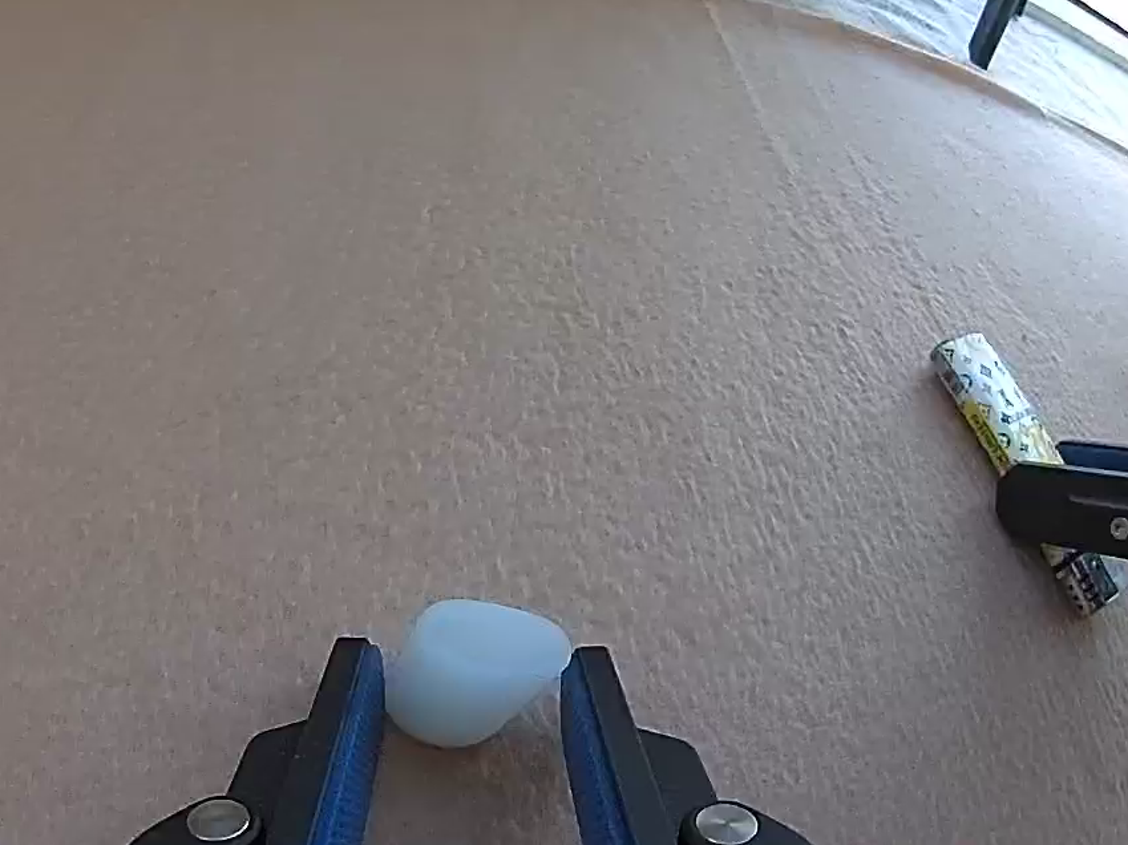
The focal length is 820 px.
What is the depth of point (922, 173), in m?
0.25
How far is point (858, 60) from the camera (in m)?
0.29
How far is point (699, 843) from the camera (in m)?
0.07
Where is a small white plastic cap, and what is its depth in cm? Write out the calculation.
Position in the image: (477, 660)
Edge pixels: (408, 633), (526, 706)
Apparent size = sqrt((526 - 408)**2 + (706 - 633)**2) = 139 px
Real size ~ 1.9 cm
Distance from the camera = focal length * real size / apparent size = 820 * 1.9 / 139 = 11.2 cm
